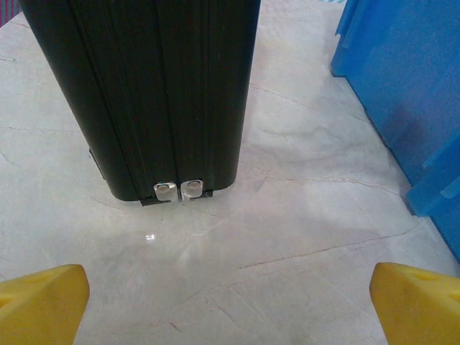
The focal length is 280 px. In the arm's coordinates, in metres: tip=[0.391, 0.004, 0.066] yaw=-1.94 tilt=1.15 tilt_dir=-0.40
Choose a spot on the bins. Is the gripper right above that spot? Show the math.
Bins: pixel (402, 87)
Where the gripper would land: (220, 315)
Gap right in the picture ≈ 0.107 m
Gap up in the picture ≈ 0.115 m
Picture right, in the arm's axes = (cos(yaw), sin(yaw)) = (cos(-1.94), sin(-1.94)) = (-0.361, -0.933)
Picture up, in the arm's axes = (-sin(yaw), cos(yaw)) = (0.933, -0.361)
Move = gap right × picture right + gap up × picture up = 0.107 × (-0.361, -0.933) + 0.115 × (0.933, -0.361) = (0.069, -0.141) m
New position = tip + move = (0.391, 0.004) + (0.069, -0.141) = (0.460, -0.137) m
Distance to move = √(0.069² + (-0.141)²) = 0.157 m
Lined up (within 0.02 m)? 0.157 ≥ 0.02, so no
